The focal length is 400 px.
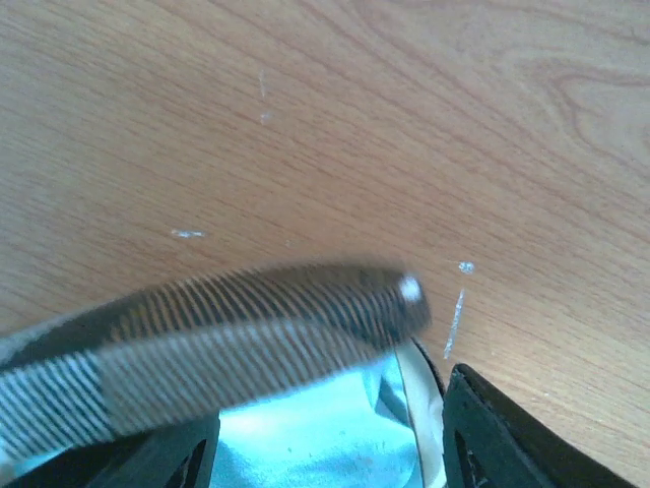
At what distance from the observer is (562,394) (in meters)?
0.133

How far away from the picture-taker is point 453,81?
0.395ft

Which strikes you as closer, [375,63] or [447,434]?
[447,434]

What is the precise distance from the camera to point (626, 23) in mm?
118

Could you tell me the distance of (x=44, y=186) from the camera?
126 mm

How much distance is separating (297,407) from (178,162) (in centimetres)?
8.7

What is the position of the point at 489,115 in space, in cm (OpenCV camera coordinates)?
(5.1, -3.9, 12.2)

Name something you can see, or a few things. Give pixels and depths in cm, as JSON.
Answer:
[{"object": "cloth", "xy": [316, 437], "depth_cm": 13.1}]

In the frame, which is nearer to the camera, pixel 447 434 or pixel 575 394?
pixel 447 434

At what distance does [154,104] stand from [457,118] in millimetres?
94

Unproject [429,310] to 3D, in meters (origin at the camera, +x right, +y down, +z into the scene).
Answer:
(0.034, 0.022, 0.130)

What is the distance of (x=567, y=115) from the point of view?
0.398ft

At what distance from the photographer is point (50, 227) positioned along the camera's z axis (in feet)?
0.417

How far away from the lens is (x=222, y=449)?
13.0cm

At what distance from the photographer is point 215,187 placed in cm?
12.5

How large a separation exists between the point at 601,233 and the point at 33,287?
186mm

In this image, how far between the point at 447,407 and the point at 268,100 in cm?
9.8
